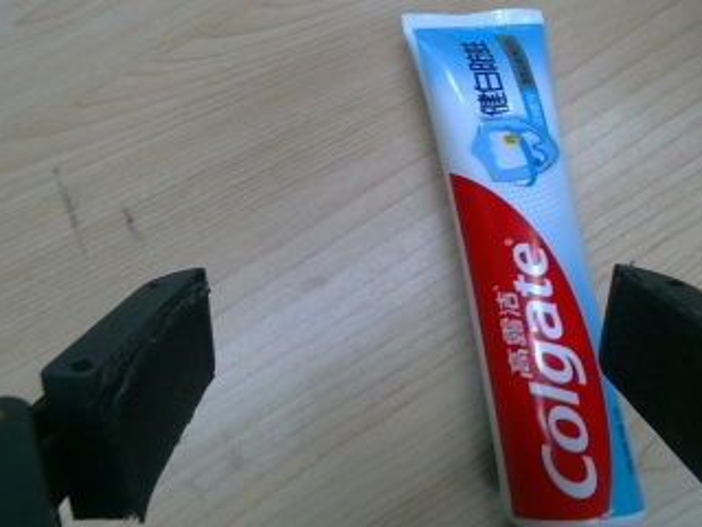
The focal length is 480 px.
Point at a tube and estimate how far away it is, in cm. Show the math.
Pixel: (523, 297)
Endpoints: (466, 280), (584, 256)
Apparent size = sqrt((584 - 466)**2 + (280 - 256)**2) = 120 px
Real size ~ 3.8 cm
Distance = focal length * real size / apparent size = 480 * 3.8 / 120 = 15.2 cm
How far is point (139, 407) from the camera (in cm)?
7.0
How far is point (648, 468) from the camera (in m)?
0.153
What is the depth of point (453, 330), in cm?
17.1
